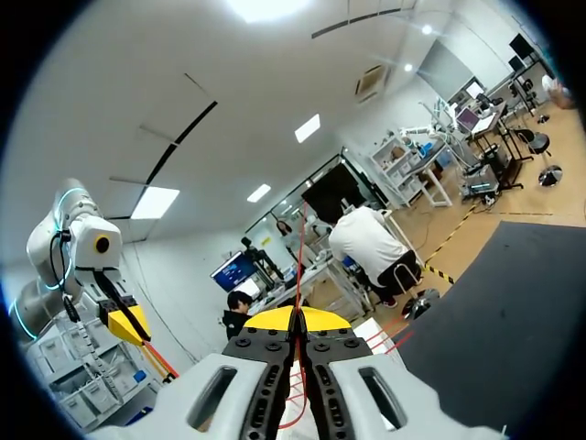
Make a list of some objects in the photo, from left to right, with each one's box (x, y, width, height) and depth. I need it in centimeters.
1. ceiling light panel: [131, 187, 48, 32], 200.9 cm
2. computer monitor: [211, 252, 46, 40], 243.4 cm
3. ceiling light panel: [247, 183, 24, 20], 475.9 cm
4. ceiling light panel: [295, 114, 25, 29], 343.1 cm

